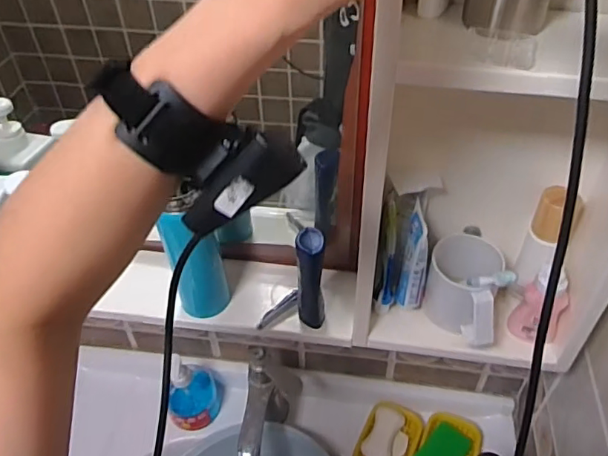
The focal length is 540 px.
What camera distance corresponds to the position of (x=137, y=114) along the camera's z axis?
0.249m

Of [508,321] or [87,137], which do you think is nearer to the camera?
[87,137]

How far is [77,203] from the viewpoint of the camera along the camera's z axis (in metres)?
0.259

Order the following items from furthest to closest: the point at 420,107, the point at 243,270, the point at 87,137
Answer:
the point at 243,270 → the point at 420,107 → the point at 87,137

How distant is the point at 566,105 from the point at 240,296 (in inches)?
17.53

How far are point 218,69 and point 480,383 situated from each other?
0.795 meters

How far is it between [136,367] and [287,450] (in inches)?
11.75

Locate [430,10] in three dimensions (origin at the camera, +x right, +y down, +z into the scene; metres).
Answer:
(0.106, -0.180, 0.443)

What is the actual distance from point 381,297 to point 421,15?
0.324m

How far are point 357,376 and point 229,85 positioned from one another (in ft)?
2.500

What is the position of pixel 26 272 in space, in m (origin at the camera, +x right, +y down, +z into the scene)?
(-0.131, 0.021, 0.258)

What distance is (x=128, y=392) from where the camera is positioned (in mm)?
930

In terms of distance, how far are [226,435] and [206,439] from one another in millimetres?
35

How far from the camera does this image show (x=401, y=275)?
61.9 cm

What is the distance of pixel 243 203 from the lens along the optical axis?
28.7 cm

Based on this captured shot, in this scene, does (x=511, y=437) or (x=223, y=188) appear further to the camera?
(x=511, y=437)

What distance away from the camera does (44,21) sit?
8.403 ft

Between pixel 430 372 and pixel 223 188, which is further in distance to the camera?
pixel 430 372

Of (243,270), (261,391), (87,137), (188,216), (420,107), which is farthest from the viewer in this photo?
(261,391)

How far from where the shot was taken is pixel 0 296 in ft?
0.847

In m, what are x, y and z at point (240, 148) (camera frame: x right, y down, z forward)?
(-0.033, -0.041, 0.278)

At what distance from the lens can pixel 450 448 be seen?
2.682 ft

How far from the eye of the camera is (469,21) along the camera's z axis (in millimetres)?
432
